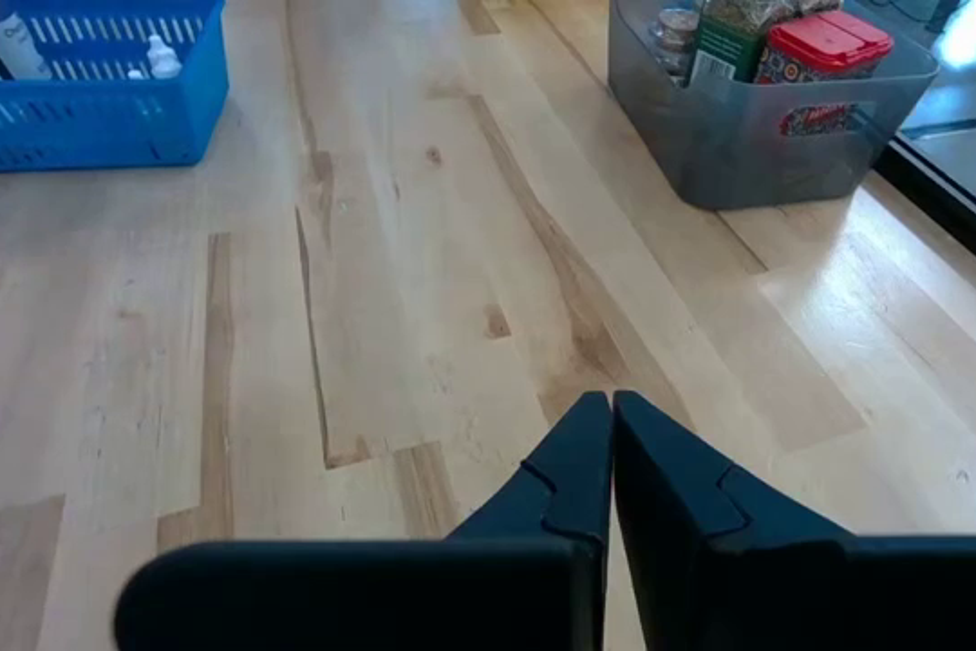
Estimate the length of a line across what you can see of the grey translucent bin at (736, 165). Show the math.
True size ~ 17.8 cm
Edge pixels: (622, 104), (913, 104)
Size in pixels = 913 - 622 = 291 px
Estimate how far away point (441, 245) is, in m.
0.31
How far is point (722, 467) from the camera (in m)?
0.07
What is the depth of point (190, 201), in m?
0.32
